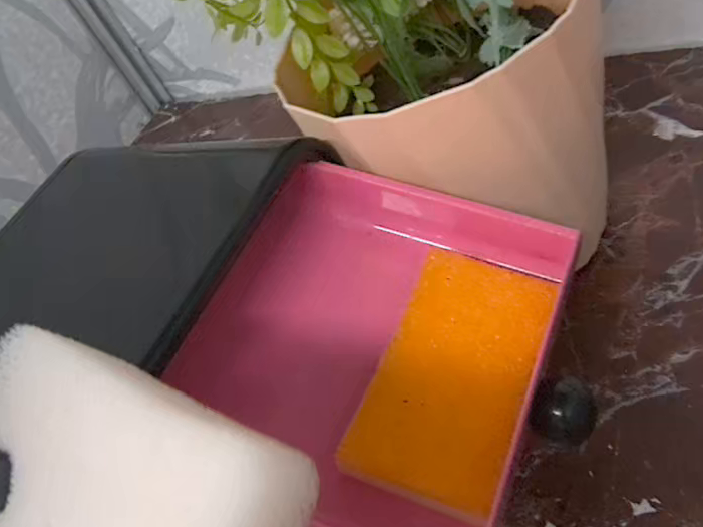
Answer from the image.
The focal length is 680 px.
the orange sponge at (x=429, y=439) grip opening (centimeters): 7
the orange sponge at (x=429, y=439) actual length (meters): 0.11
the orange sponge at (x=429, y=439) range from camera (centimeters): 29
